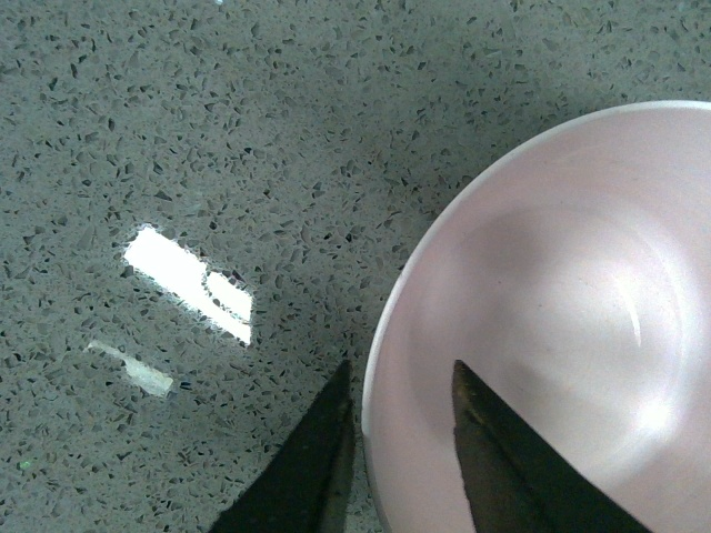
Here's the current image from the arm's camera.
**Question:** Tell me how far into the scene pixel 396,156 sits, measured from the camera.
**Answer:** Roughly 0.122 metres from the viewpoint.

**Question:** What's the z-distance of pixel 612,322 from the camera?
**Answer:** About 0.128 metres from the camera.

**Question:** Estimate the distance between the camera and pixel 624,360.
**Answer:** The camera is 0.129 metres from pixel 624,360.

